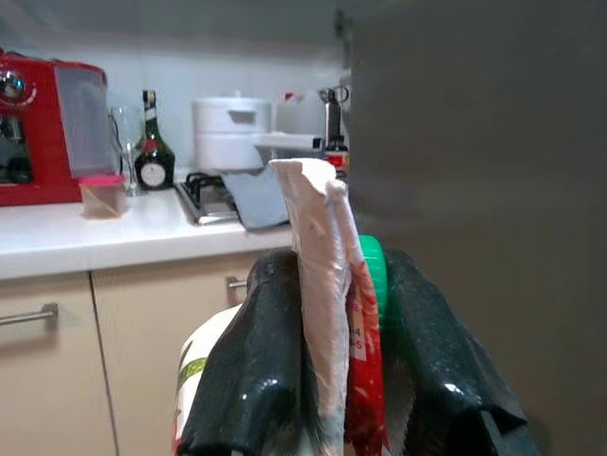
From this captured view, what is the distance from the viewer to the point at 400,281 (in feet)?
0.233

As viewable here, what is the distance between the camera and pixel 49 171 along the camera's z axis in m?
0.778

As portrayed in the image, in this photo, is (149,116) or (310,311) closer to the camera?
(310,311)

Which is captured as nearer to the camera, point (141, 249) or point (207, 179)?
point (141, 249)

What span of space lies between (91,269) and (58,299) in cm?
5.8

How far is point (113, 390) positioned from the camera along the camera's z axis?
0.581 m

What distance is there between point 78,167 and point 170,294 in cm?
41.7

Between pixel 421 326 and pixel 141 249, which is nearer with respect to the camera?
pixel 421 326

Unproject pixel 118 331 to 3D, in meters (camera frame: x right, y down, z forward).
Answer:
(-0.275, 0.149, 0.560)

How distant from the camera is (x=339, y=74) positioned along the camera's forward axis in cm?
117.7

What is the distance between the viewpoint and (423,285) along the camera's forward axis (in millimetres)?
71

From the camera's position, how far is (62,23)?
0.897 metres

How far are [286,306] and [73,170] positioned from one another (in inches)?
34.66

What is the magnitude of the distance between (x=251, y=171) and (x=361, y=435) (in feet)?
2.796

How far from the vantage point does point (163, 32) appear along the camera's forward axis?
97.2 cm

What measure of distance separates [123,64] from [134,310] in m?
0.696

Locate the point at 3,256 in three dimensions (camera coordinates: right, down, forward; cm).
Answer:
(-37.7, 3.4, 47.6)

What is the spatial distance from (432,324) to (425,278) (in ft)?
0.045

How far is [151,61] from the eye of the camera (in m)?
0.980

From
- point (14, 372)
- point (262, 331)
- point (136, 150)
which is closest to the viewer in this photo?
point (262, 331)

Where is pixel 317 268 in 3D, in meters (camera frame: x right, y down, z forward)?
(0.002, 0.007, 0.064)

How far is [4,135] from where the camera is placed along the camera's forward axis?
782mm

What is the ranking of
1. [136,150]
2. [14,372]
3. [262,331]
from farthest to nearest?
[136,150]
[14,372]
[262,331]
